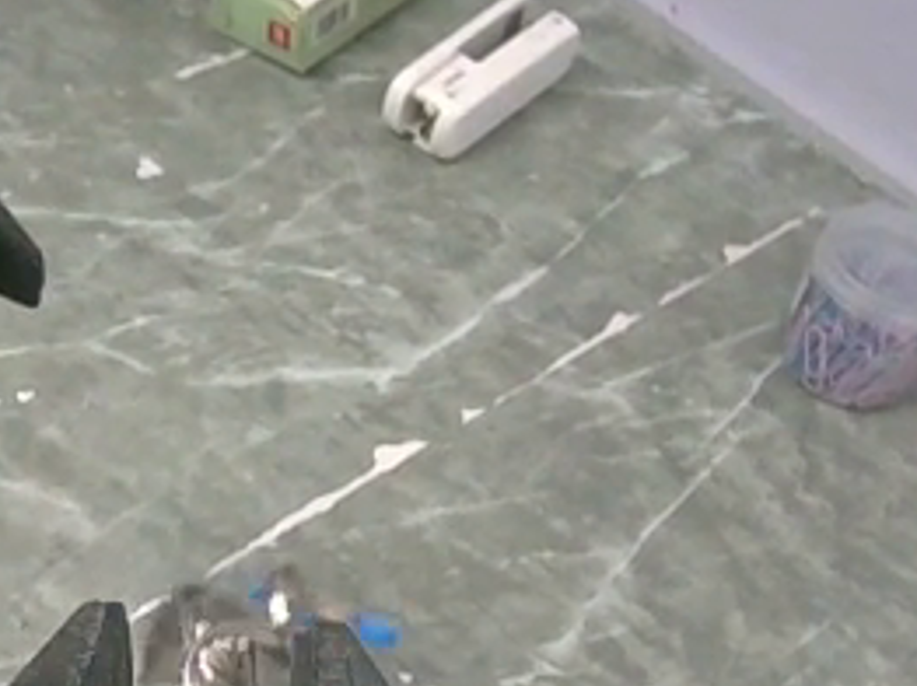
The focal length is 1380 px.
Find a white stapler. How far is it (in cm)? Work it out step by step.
Pixel: (495, 64)
Edges: (452, 37), (511, 115)
Size in the image = √((511 - 452)² + (115 - 37)²) = 98 px
Real size ≈ 4.4 cm
Distance = focal length × real size / size in the image = 1380 × 4.4 / 98 = 62.0 cm
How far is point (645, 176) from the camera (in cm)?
61.1
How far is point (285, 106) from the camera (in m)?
0.621
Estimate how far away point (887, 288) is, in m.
0.507
